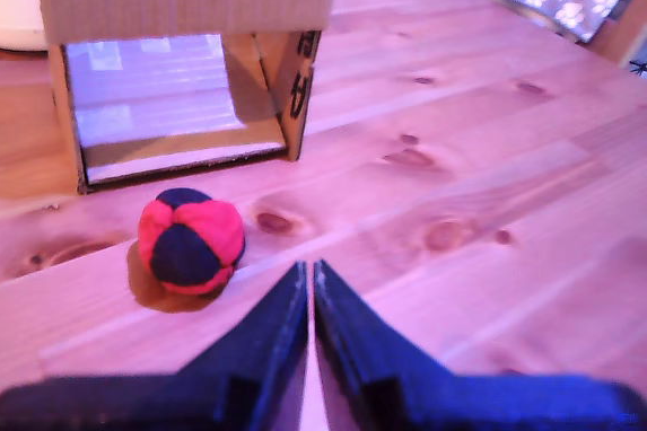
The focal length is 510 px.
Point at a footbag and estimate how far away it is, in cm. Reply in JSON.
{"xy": [191, 242], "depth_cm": 23.7}
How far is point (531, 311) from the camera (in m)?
0.277
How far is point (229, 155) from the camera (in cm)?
33.6
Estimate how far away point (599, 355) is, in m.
0.261
